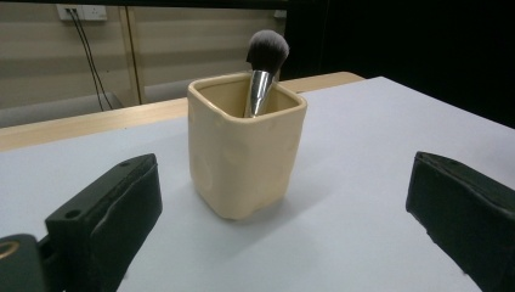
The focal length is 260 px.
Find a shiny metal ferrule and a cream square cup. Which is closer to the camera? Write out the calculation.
Shiny metal ferrule: at (261, 78), depth ≈ 23.5 cm
Cream square cup: at (243, 149), depth ≈ 19.1 cm
Compare the depths: 19.1 < 23.5
Closer to the camera: cream square cup
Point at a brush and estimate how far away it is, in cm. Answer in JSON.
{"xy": [269, 50], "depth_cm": 22.8}
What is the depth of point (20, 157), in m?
0.28
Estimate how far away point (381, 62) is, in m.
1.19
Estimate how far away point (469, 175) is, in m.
0.07
